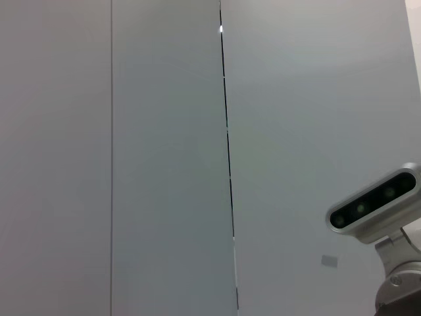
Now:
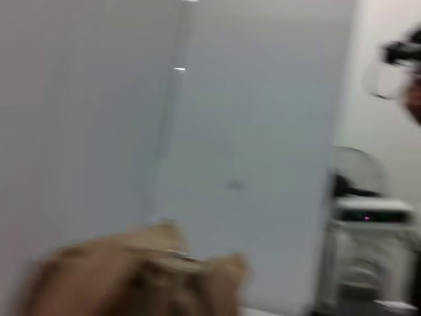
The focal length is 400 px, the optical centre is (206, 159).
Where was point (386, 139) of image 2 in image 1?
out of view
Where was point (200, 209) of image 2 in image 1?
[284, 297]
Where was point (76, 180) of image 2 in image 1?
[142, 294]
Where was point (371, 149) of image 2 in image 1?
out of view
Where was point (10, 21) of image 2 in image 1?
[48, 136]
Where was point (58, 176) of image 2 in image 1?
[121, 294]
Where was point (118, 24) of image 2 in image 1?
[159, 114]
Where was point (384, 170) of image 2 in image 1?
out of view
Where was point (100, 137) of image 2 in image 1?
[160, 238]
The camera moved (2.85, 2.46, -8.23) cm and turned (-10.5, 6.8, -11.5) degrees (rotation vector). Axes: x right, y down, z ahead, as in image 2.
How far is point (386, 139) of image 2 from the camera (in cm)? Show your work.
In image 1: out of view, so can't triangulate
Depth ≈ 216.9 cm
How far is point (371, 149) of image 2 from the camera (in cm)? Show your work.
In image 1: out of view, so can't triangulate
Depth ≈ 219.1 cm
